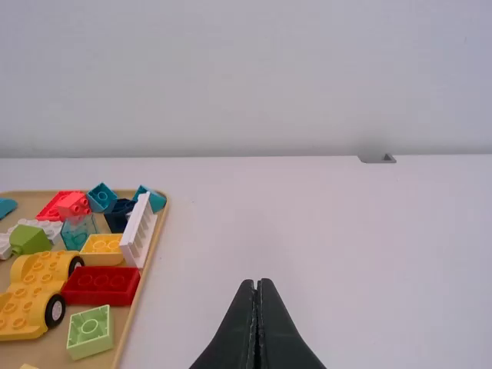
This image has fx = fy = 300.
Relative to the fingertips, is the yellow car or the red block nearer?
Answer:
The red block
